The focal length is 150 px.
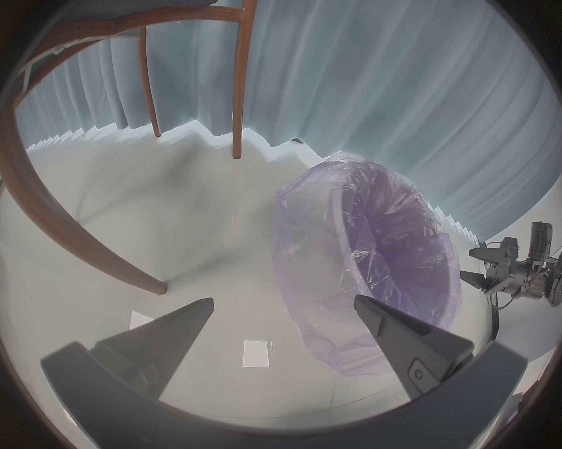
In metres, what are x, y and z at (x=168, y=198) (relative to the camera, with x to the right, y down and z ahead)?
(-0.297, -0.070, 0.343)

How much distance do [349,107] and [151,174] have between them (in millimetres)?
620

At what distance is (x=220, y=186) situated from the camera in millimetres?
399

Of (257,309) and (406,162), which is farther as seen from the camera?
(406,162)

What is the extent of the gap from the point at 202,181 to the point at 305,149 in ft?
1.364

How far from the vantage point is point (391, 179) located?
0.190 meters

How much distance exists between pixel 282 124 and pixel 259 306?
0.505 metres

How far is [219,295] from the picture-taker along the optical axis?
278 millimetres

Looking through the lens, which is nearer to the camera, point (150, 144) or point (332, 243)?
point (332, 243)

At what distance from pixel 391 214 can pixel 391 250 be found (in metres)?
0.066

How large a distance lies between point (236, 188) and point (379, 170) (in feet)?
1.132

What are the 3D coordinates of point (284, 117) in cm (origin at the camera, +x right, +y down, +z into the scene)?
(1.1, -32.7, 40.1)

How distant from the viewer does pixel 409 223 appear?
204mm

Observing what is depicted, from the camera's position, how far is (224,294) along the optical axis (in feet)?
0.923

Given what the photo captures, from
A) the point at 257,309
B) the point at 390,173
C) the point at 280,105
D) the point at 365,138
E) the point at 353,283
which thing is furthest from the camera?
the point at 365,138

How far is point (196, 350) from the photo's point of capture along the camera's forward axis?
21.2cm

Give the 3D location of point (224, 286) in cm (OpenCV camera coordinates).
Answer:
(-11.6, 12.6, 28.9)

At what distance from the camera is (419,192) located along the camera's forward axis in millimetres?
189

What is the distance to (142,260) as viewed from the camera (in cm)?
26.0

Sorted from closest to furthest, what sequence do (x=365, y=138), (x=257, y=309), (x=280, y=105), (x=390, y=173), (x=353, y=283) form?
(x=353, y=283) < (x=390, y=173) < (x=257, y=309) < (x=280, y=105) < (x=365, y=138)

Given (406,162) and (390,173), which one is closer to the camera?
(390,173)

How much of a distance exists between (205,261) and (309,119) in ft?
1.771

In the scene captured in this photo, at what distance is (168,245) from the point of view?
0.293 m
